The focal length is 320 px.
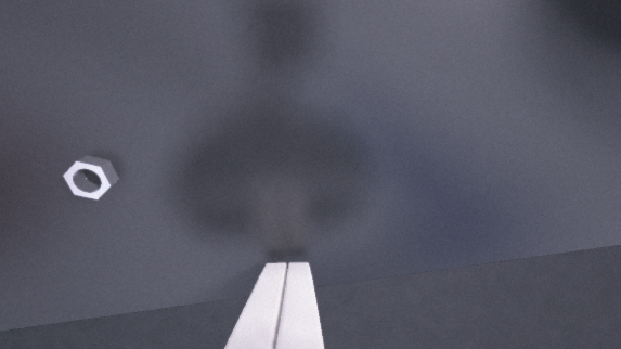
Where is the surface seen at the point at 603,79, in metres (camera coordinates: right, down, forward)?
(0.086, -0.028, 0.091)

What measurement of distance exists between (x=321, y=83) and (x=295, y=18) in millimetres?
17

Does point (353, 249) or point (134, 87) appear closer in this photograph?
point (134, 87)

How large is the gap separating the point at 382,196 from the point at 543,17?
0.065 m

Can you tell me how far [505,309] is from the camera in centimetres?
120.6

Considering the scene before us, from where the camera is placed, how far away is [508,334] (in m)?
1.261

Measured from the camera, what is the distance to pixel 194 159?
0.299 ft

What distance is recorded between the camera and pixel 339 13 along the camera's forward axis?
80mm

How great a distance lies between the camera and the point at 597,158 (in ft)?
0.331

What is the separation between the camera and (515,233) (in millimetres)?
110

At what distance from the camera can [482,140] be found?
3.76 inches

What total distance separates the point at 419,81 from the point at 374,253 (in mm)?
57

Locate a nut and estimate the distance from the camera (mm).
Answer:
(83, 183), 89 mm

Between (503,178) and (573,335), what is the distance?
1.724m

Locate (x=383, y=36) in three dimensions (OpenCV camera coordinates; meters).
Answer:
(0.019, -0.036, 0.082)

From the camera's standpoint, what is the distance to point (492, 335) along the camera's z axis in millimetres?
1256
